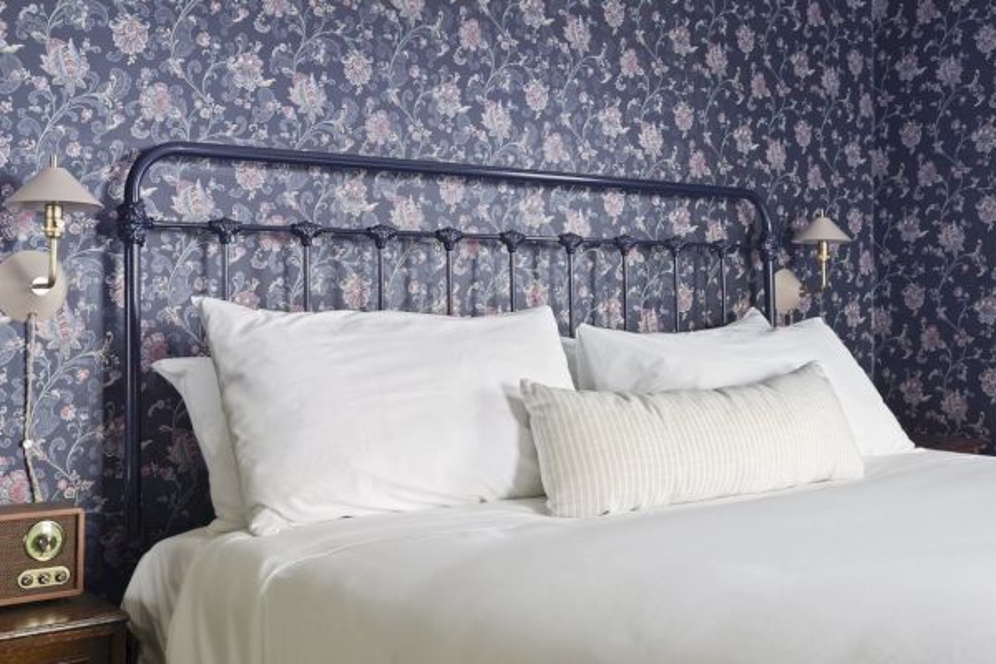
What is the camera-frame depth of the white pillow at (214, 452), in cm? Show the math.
Opposite edges: (179, 357), (242, 529)
Physical size across the line of sight ≈ 37.1 cm
Size in the image = √((242 − 179)² + (529 − 357)²) = 183 px
Focal length ≈ 1040 px
Depth = focal length × physical size / size in the image = 1040 × 37.1 / 183 = 210.8 cm
